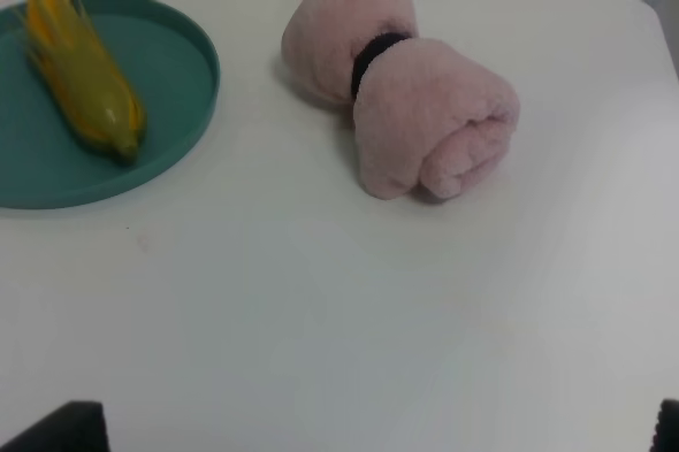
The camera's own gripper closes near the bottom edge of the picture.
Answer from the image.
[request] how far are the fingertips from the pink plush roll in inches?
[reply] ~13.0 inches.
